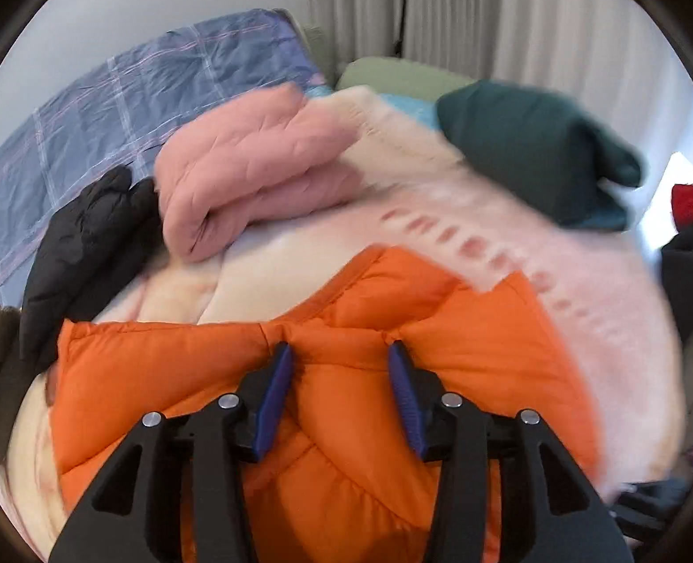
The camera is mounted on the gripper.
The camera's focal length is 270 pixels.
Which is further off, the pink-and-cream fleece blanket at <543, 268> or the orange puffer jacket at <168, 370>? The pink-and-cream fleece blanket, I'd say.
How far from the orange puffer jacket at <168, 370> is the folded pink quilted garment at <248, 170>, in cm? Around 16.7 centimetres.
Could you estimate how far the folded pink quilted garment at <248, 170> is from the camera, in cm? That's 20.3 centimetres.
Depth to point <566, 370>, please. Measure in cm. 8.9 centimetres, roughly.
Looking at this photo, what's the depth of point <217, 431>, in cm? 6.0 centimetres.
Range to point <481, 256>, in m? I'd say 0.194 metres.
